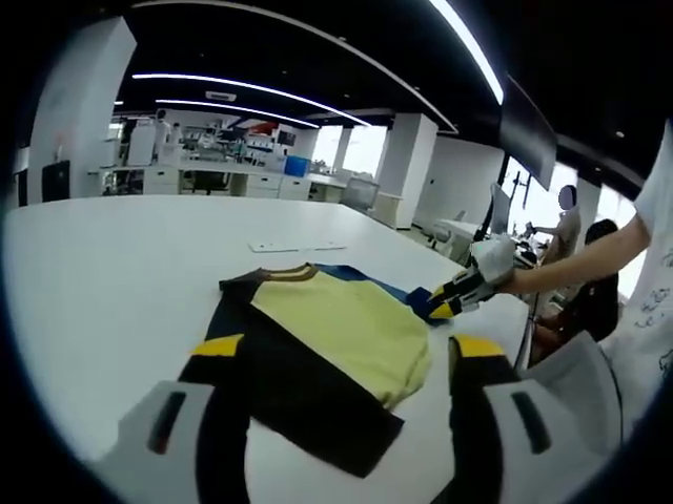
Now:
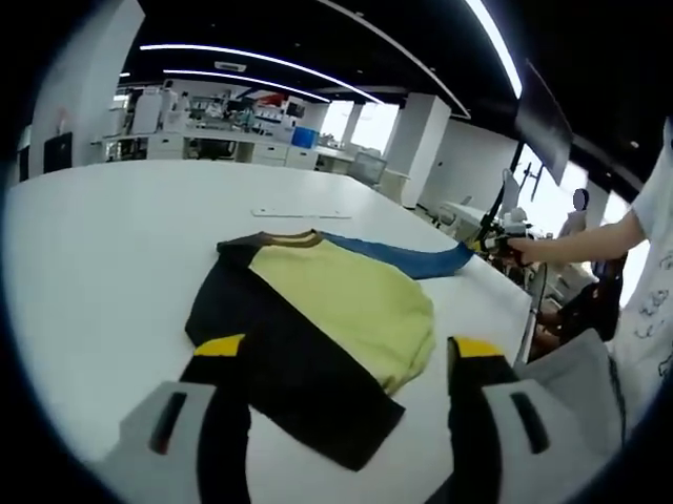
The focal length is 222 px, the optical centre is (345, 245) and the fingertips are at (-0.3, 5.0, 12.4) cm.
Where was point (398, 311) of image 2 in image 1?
[391, 333]
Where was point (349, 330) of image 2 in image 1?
[346, 353]
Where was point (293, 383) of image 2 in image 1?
[298, 402]
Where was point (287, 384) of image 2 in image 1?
[292, 403]
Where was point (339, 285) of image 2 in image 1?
[335, 314]
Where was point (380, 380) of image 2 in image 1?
[378, 396]
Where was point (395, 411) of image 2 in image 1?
[395, 423]
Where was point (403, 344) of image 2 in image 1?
[398, 364]
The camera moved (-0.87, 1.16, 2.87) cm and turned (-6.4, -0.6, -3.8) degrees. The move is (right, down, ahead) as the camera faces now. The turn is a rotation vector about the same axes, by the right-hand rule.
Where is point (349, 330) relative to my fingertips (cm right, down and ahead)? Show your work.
Same point in image 1: (346, 353)
Lens distortion: small
With the camera's turn undone = (346, 353) rotated by (6.4, 0.6, 3.8) degrees = (342, 324)
Disparity in x = 342 - 349 = -7 px, too small to triangulate
Depth ≈ 27.0 cm
Right of the camera ≈ 0.5 cm
Down from the camera ≈ 10.8 cm
Offset = (right, down, depth) - fingertips = (0.5, 10.8, 27.0) - (-0.3, 5.0, 12.4) = (0.8, 5.8, 14.6) cm
Between the fingers? no
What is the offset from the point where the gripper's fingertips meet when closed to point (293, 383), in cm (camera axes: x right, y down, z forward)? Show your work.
Same point in image 1: (298, 402)
Lens distortion: too large to triangulate
Depth ≈ 17.0 cm
Right of the camera ≈ -4.7 cm
Down from the camera ≈ 12.6 cm
Offset = (right, down, depth) - fingertips = (-4.7, 12.6, 17.0) - (-0.3, 5.0, 12.4) = (-4.4, 7.6, 4.6) cm
Between the fingers? no
